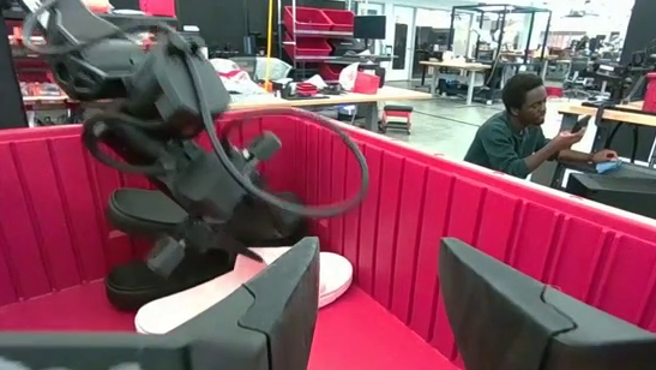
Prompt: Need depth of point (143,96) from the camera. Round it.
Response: 13 inches

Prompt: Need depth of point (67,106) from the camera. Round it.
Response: 72 inches

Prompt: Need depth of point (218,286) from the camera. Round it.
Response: 18 inches

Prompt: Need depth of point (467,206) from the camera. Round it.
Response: 13 inches

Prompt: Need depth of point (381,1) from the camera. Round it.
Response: 227 inches

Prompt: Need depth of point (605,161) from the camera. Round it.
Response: 96 inches

